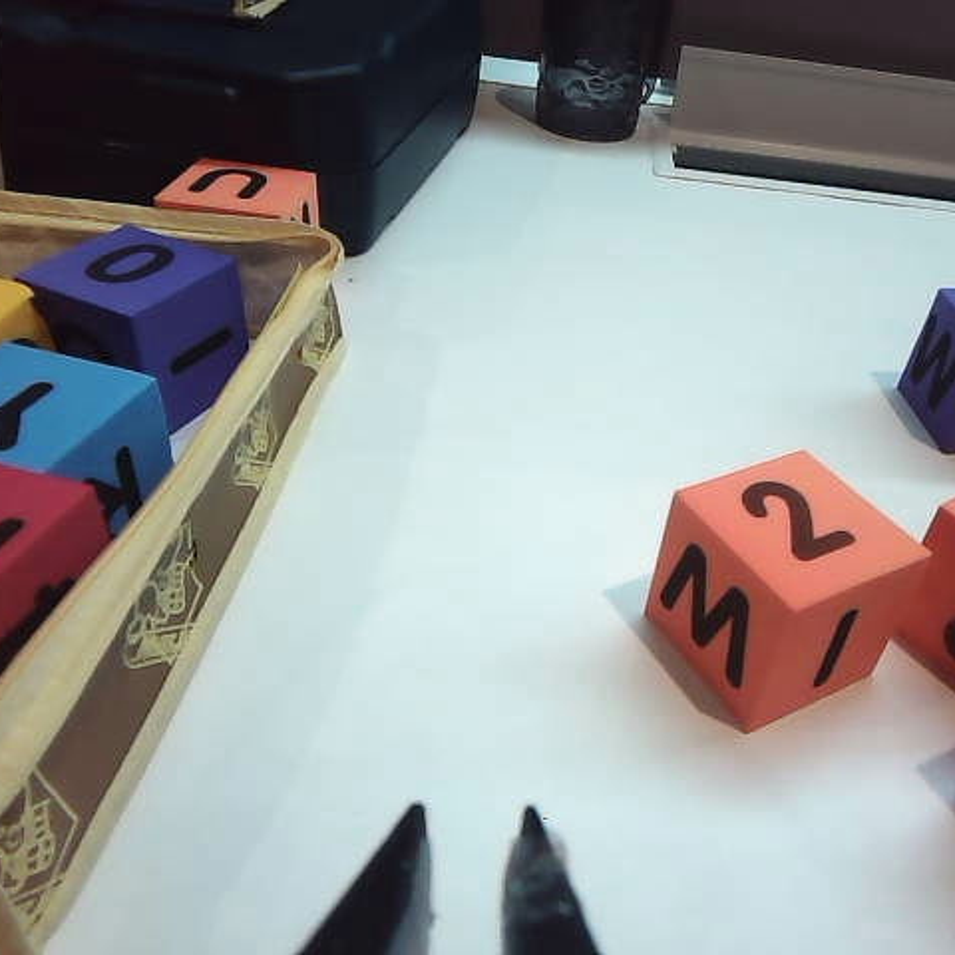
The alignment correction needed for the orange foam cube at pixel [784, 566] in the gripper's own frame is 6.6 centimetres right and 5.3 centimetres down.
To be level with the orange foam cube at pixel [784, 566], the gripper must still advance 12.9 centimetres.
